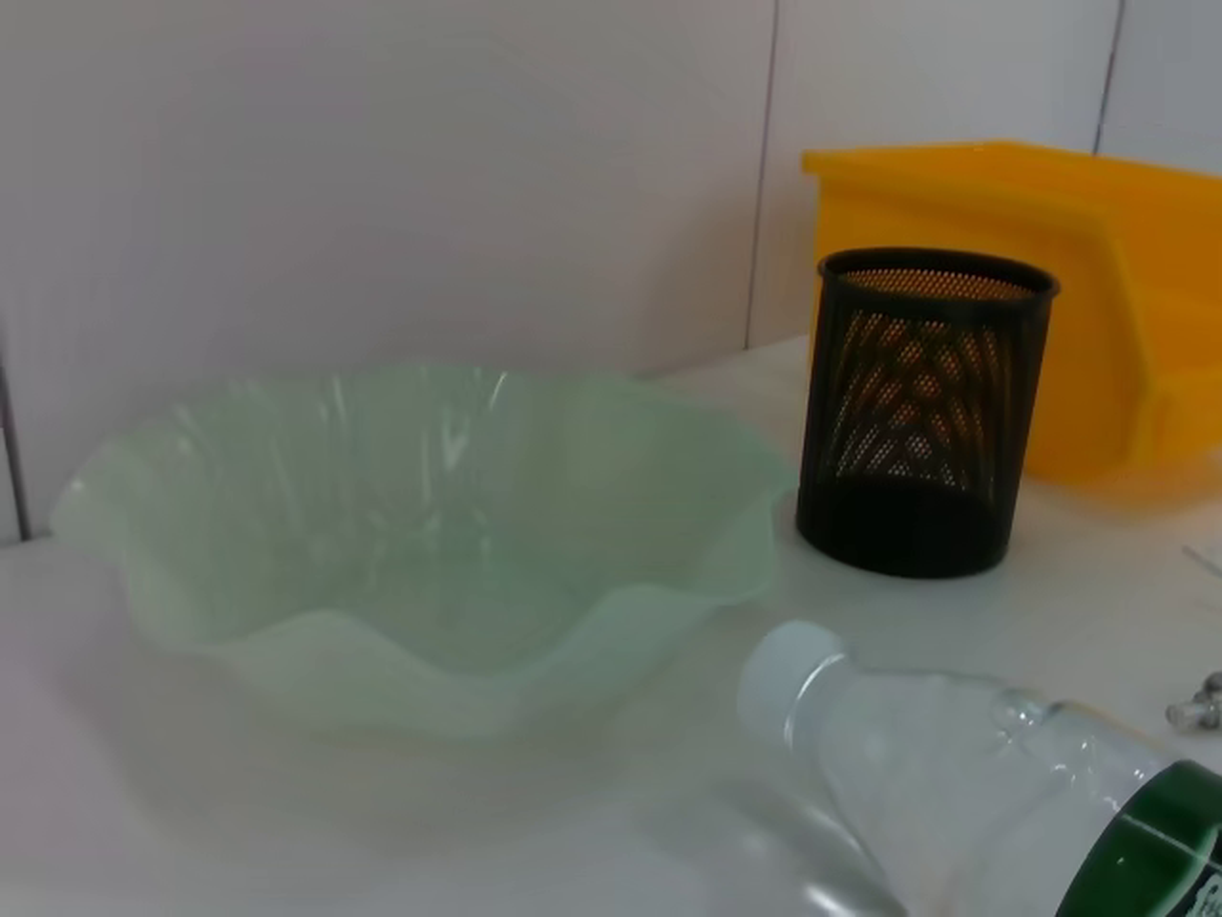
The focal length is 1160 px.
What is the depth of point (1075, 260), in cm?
46.2
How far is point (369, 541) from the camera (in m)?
0.41
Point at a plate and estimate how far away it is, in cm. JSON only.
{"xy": [442, 537], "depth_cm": 42.4}
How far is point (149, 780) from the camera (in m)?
0.30
